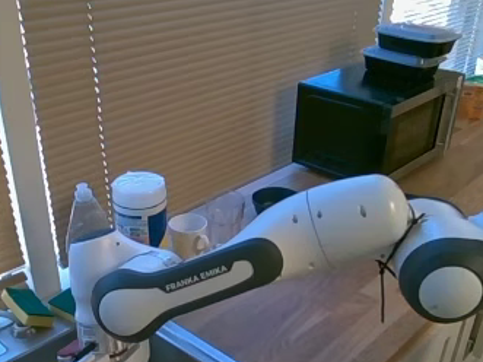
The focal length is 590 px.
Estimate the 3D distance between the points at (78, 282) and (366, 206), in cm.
41.9
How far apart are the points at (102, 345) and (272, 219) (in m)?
0.323
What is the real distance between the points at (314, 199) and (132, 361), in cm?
41.4
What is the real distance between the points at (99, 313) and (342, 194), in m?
0.346
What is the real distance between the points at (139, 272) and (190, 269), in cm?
7.6
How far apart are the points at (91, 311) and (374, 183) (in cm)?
43.8
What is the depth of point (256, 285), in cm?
73.8
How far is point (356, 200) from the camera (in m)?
0.724
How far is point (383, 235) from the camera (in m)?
0.731
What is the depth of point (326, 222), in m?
0.732
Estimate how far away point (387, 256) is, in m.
0.764
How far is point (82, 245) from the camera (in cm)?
85.1
